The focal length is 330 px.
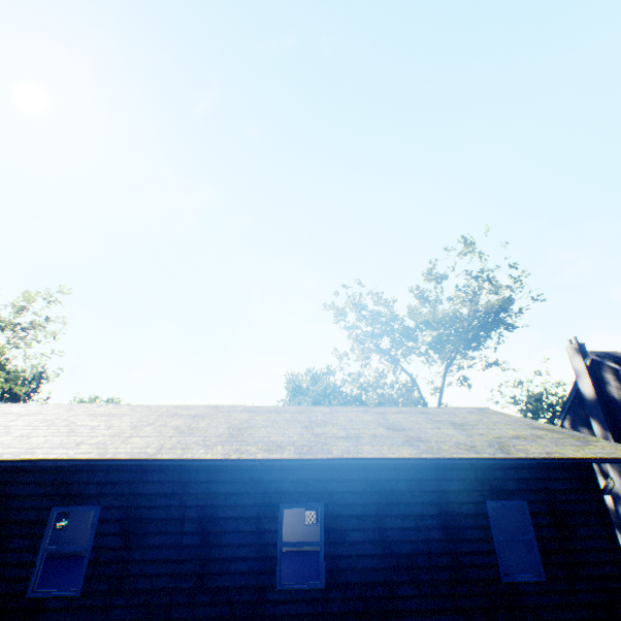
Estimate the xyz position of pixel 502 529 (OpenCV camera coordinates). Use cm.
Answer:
(692, 794, 1155)

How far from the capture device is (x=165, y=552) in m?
7.09

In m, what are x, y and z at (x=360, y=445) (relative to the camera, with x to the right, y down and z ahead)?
(1.22, 3.30, 7.88)

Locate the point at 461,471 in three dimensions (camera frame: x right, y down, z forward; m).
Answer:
(3.82, 4.11, 8.15)

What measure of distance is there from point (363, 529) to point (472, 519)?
2659mm

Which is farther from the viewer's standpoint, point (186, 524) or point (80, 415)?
point (80, 415)

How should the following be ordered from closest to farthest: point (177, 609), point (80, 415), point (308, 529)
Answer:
point (177, 609) → point (80, 415) → point (308, 529)

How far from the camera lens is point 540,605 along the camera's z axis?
7.01 meters

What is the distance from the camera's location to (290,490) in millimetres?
7755

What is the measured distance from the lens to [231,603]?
6.75 m

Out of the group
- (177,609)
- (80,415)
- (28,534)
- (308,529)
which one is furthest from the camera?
(308,529)

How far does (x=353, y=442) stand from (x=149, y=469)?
4.92 m

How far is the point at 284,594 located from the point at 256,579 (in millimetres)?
663

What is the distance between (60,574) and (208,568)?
940 centimetres

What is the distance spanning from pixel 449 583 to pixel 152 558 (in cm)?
649

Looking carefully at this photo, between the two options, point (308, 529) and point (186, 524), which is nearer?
point (186, 524)

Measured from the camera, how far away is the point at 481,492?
7.96m

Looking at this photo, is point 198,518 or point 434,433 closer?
point 198,518

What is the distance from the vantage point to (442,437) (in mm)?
8694

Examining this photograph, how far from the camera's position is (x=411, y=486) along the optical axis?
26.0ft

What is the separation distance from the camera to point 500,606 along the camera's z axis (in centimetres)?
696

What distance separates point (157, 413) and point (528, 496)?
37.3ft

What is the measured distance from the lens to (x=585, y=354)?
21588 mm
